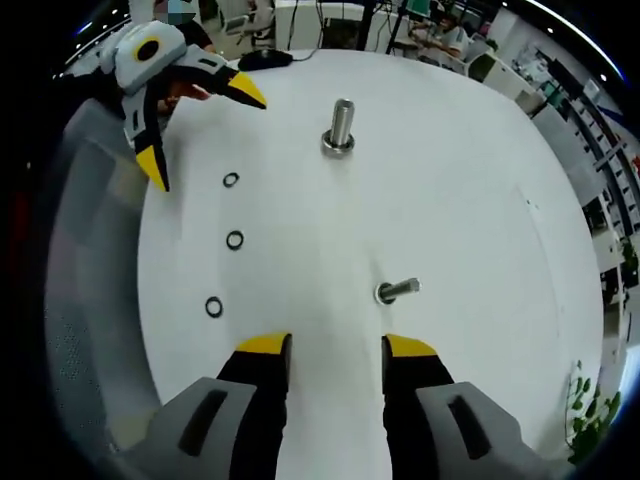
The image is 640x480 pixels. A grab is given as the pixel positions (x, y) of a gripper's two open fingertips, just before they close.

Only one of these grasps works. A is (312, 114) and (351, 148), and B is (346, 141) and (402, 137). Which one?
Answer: A

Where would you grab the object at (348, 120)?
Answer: [[308, 129], [368, 123]]

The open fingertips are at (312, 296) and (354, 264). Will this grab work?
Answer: No

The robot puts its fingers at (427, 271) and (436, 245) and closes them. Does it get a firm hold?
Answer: No

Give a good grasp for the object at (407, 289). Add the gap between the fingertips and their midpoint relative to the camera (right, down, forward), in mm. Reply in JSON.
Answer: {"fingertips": [[391, 308], [409, 277]], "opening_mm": 28, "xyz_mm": [55, 36, 150]}

